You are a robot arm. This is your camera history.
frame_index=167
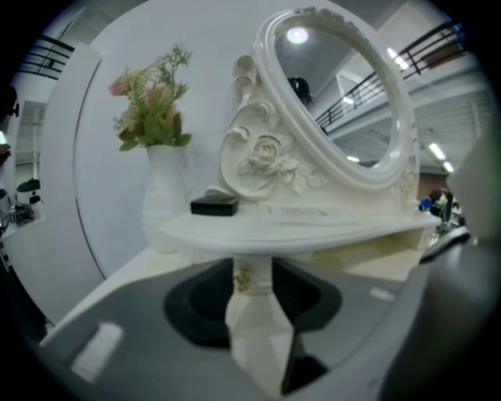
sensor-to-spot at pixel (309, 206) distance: 8.0 in
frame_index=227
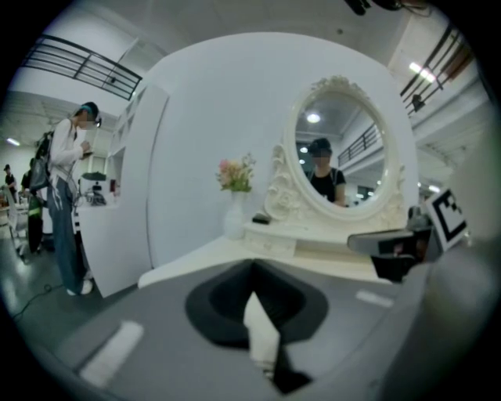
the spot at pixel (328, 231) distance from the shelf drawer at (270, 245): 9.4 in
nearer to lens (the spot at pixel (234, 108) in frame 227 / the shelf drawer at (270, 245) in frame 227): the shelf drawer at (270, 245) in frame 227
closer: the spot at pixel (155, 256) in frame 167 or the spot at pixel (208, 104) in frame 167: the spot at pixel (155, 256) in frame 167
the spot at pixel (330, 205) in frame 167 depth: 8.8 in
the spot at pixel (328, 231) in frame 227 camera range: 15.7 in
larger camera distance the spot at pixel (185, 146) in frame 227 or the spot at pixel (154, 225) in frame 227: the spot at pixel (154, 225) in frame 227
